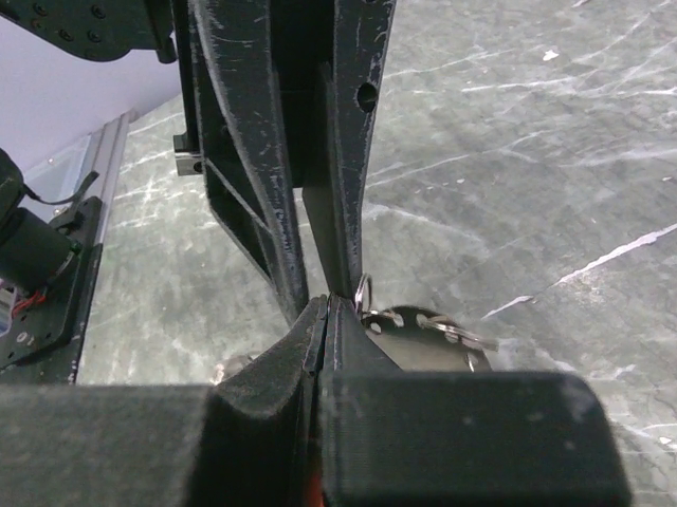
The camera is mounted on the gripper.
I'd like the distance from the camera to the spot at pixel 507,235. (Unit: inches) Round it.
The spot at pixel 507,235 sits about 10 in away.

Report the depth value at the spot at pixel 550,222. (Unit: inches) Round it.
It's 10 in away.

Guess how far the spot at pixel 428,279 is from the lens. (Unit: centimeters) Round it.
Around 27 cm.

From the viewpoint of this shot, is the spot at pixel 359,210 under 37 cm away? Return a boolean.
true

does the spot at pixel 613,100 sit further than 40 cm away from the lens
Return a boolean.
false

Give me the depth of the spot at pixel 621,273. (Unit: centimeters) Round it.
Depth: 22 cm.

